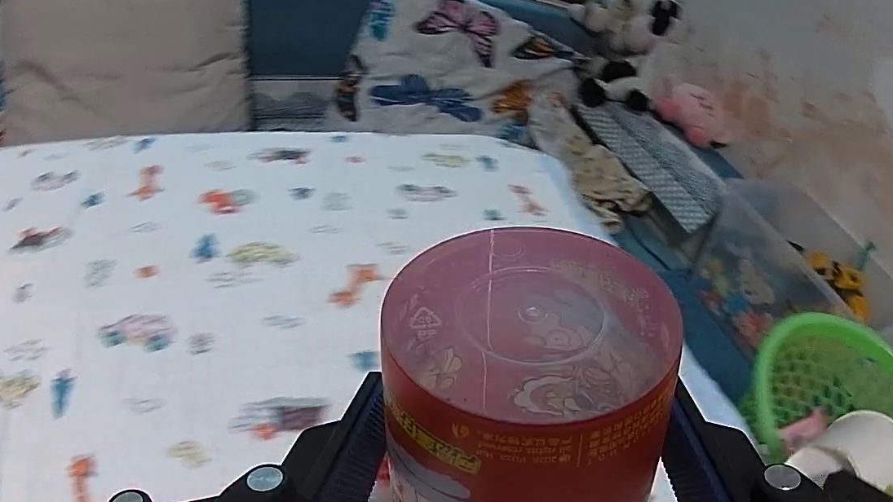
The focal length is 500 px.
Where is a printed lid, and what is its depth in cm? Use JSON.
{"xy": [522, 326], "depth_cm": 9.4}
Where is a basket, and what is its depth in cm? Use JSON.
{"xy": [826, 363], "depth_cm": 47.4}
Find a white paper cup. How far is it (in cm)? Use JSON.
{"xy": [871, 440], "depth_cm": 22.1}
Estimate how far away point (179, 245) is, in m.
0.32
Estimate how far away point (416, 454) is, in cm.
8.5
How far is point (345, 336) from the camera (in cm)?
31.5
